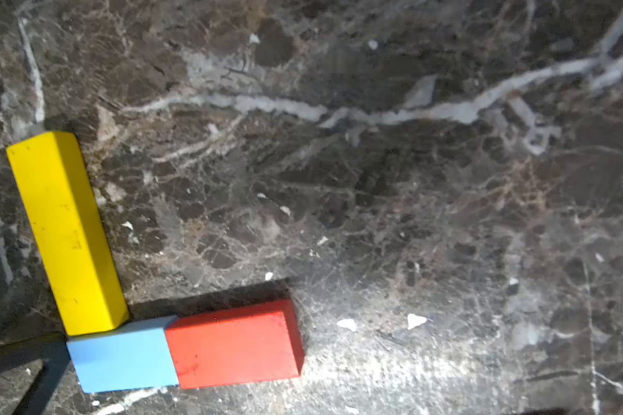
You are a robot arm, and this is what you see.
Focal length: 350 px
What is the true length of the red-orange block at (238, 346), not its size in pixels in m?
0.060
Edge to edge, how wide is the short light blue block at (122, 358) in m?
0.031
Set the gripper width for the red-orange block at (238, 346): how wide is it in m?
0.031
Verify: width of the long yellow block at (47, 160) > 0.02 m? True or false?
True
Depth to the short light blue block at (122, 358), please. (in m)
0.168
